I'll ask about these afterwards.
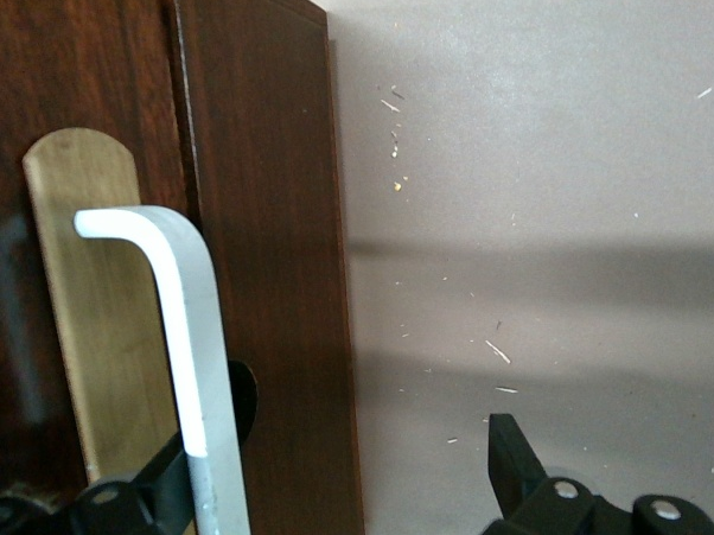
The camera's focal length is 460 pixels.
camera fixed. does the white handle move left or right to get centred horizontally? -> right
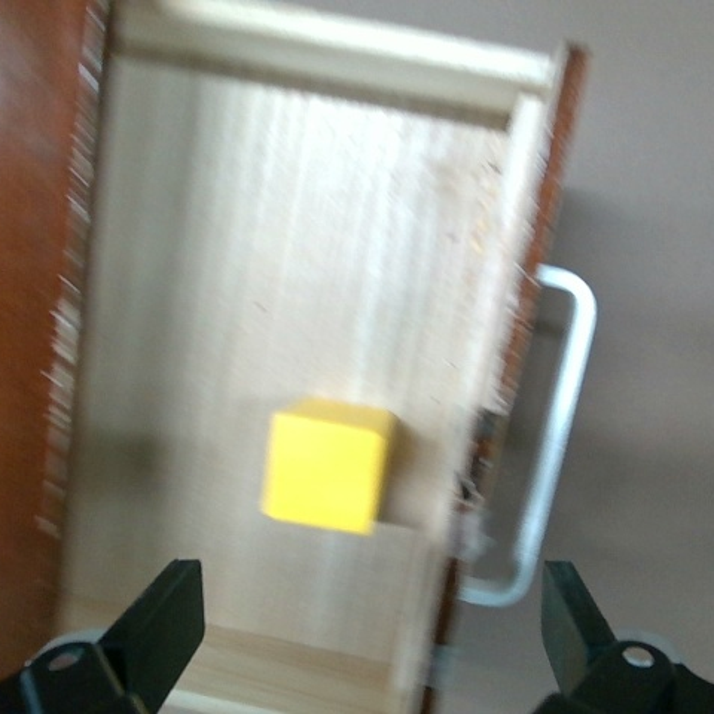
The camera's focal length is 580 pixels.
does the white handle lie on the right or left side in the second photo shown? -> right
